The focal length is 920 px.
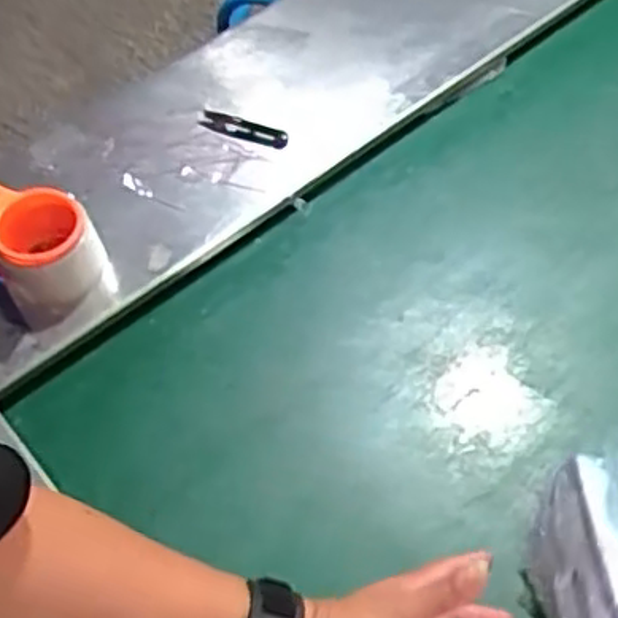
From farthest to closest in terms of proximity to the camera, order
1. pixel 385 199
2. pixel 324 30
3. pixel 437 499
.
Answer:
pixel 324 30 → pixel 385 199 → pixel 437 499

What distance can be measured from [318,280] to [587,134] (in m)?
0.35

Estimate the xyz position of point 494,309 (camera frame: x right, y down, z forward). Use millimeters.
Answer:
(173, 0, 847)

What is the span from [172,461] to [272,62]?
468 millimetres

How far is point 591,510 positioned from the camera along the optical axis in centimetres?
59.2

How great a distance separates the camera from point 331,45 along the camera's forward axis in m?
1.05

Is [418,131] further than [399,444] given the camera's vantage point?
Yes

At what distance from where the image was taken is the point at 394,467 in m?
0.78

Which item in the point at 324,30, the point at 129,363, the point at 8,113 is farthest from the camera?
the point at 8,113

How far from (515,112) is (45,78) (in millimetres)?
1439

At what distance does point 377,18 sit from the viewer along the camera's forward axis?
3.525 ft

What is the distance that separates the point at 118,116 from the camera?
3.312 ft

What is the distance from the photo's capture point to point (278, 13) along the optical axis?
3.578 ft

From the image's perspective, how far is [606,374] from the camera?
2.640 feet

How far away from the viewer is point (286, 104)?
0.99 m

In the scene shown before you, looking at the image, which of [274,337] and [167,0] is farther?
[167,0]

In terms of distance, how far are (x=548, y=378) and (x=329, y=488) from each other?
0.715 feet

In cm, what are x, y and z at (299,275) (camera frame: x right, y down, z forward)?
(-0.9, -3.2, 89.7)

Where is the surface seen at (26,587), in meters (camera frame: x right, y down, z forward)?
(-0.147, 0.144, 0.482)

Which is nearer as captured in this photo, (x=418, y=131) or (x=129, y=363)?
(x=129, y=363)

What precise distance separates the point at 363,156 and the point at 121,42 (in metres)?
1.40

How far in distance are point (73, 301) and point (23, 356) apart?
0.226 feet

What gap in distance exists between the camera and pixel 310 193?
3.065 feet
